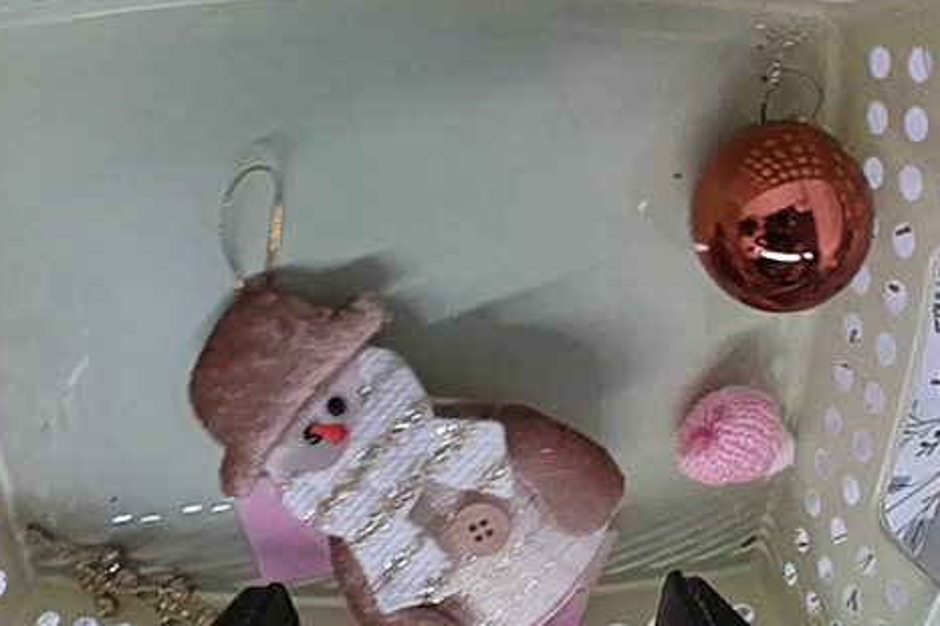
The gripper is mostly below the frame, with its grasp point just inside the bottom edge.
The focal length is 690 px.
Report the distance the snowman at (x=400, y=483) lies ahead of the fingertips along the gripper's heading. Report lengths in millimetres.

69 mm

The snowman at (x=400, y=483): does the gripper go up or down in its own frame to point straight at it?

down

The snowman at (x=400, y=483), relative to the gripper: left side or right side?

left

